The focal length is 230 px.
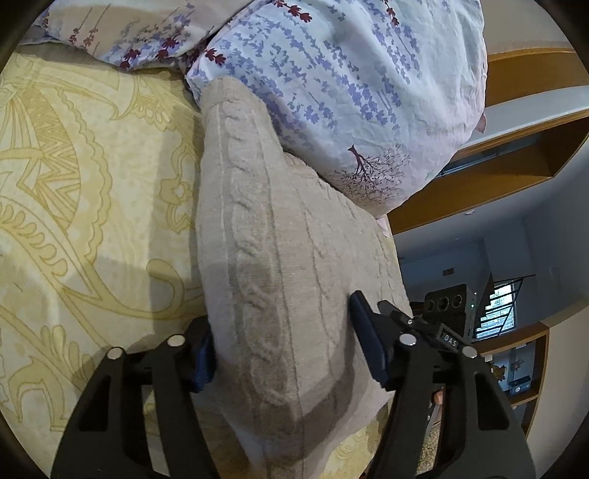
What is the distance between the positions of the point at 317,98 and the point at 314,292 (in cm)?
14.5

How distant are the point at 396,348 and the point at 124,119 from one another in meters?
0.175

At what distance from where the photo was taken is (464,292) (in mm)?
227

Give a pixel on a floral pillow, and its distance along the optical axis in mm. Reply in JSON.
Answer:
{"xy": [350, 92], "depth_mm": 153}

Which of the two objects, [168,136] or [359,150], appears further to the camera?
[359,150]

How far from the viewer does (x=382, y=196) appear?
0.297 m

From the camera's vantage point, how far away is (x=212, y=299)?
0.082 m

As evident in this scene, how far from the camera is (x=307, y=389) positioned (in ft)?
0.247

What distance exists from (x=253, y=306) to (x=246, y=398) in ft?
0.123

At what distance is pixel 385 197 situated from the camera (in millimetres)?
300

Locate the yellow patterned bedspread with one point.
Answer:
[85,192]

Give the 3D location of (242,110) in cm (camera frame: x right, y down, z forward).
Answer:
(-2.9, -7.4, 11.2)

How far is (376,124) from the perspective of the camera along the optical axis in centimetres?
18.4

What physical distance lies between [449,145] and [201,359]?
0.369 meters

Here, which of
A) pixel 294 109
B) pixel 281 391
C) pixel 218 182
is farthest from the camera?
pixel 294 109

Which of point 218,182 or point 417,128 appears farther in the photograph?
point 417,128

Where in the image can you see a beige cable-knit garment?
(280, 258)

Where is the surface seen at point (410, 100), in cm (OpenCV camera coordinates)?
(11.3, -13.4, 16.6)

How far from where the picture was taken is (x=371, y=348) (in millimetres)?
83

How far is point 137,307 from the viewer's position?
3.13 inches
